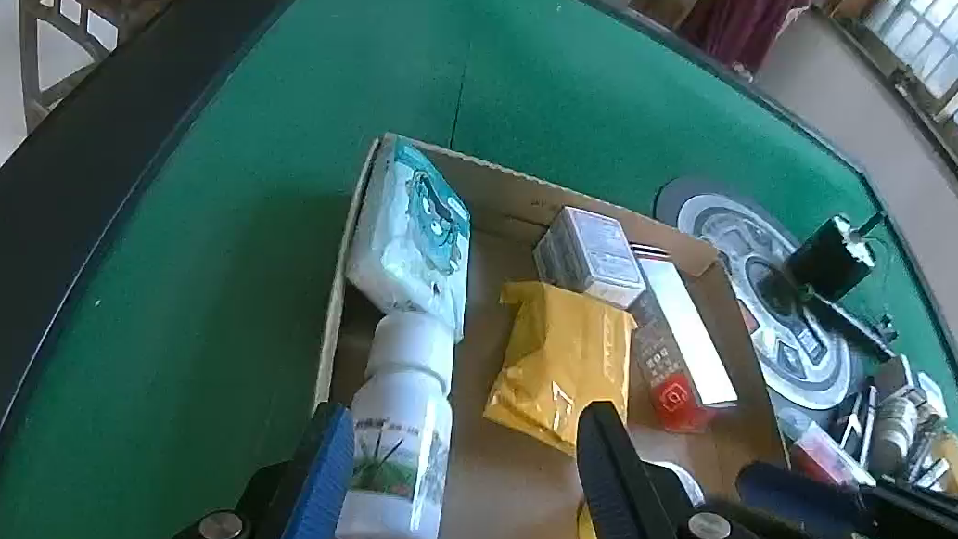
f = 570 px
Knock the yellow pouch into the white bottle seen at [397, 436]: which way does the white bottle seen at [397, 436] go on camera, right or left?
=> left
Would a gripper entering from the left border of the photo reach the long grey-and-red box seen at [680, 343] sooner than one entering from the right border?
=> no
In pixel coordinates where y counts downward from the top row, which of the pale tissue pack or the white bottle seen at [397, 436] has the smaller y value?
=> the pale tissue pack
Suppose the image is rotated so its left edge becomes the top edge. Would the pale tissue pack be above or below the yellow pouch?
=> above
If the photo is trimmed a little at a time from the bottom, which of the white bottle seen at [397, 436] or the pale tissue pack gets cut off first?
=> the white bottle
